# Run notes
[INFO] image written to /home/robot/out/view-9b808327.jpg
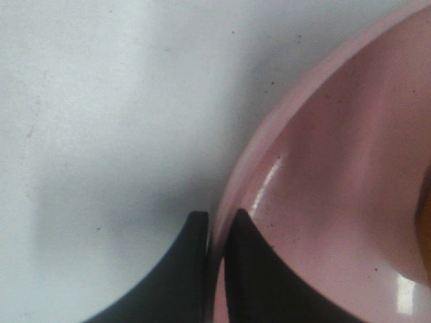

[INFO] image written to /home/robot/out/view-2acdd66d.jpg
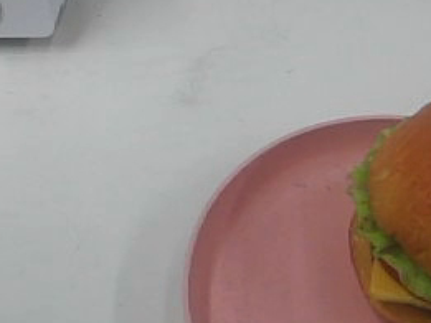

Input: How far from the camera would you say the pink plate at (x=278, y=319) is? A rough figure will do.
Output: around 16 in
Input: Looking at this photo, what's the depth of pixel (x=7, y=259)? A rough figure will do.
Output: around 17 in
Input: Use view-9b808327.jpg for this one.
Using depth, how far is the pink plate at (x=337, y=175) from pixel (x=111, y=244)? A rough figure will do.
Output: around 3 in
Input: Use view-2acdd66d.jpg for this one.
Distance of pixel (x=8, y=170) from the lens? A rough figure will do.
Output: around 19 in
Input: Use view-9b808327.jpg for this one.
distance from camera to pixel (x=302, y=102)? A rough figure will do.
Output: around 5 in
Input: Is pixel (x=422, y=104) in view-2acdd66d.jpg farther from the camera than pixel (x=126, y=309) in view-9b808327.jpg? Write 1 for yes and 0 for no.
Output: 1
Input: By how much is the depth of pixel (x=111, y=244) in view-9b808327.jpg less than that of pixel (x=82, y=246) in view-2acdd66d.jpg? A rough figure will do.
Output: 12 in
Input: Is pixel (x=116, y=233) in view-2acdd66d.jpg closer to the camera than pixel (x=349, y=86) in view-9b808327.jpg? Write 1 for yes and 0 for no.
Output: 0
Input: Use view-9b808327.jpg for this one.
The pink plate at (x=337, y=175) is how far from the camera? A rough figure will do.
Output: around 5 in
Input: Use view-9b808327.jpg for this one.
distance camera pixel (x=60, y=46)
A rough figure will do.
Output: around 4 in
